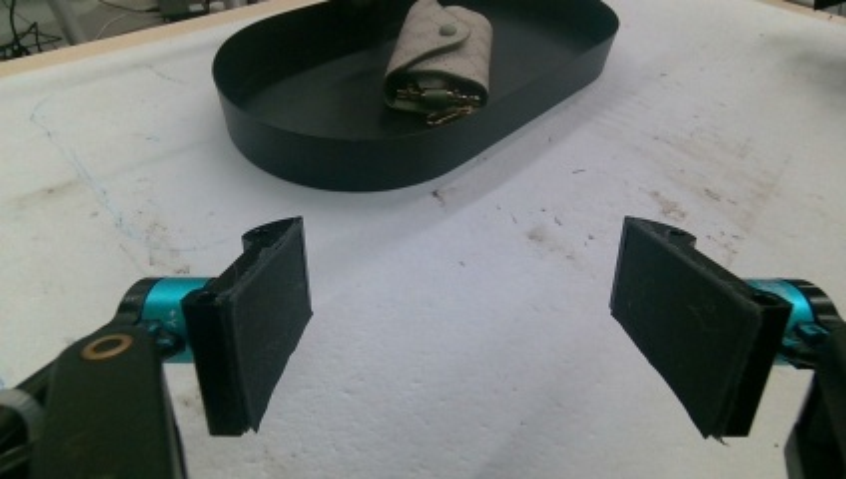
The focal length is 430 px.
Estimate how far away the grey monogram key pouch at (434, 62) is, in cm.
25.0
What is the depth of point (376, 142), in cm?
19.0
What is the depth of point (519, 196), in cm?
21.5
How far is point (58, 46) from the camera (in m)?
1.476
